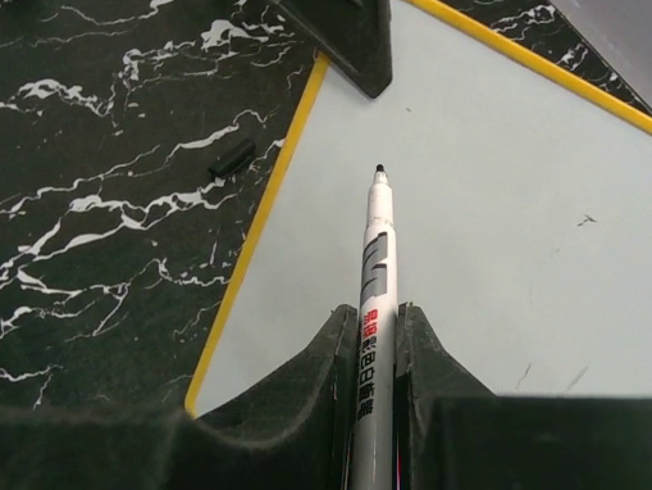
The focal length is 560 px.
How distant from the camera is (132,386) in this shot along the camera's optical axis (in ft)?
1.254

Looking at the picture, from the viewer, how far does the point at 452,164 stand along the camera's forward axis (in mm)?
237

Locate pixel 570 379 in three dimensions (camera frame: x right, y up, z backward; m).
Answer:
(0.120, -0.066, -0.257)

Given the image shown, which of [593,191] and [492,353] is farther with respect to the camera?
[492,353]

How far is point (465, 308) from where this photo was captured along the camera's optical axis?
261mm

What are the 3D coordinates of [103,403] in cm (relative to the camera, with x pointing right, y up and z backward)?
(-14.0, -10.1, -37.5)

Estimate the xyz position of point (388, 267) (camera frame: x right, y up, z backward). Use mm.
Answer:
(18, -6, -152)

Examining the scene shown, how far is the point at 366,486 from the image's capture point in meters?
0.100

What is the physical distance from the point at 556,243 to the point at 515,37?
0.408 m

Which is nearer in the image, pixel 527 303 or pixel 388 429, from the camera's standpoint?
pixel 388 429

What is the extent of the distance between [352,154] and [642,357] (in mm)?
164

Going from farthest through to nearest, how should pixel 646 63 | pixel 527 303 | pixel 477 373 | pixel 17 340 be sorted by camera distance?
pixel 646 63 → pixel 17 340 → pixel 477 373 → pixel 527 303

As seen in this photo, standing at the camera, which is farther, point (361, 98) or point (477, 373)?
point (477, 373)

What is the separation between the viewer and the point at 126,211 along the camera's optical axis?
1.412 feet

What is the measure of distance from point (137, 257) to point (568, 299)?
0.300m

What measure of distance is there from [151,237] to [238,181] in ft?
0.256

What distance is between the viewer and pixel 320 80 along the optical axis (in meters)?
0.242

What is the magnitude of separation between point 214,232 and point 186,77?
0.144 m

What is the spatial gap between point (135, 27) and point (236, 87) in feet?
0.326

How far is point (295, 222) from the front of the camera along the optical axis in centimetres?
27.3

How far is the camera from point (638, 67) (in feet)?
1.852

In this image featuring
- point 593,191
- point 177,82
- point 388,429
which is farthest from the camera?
point 177,82

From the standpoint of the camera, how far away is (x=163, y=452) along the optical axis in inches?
1.50
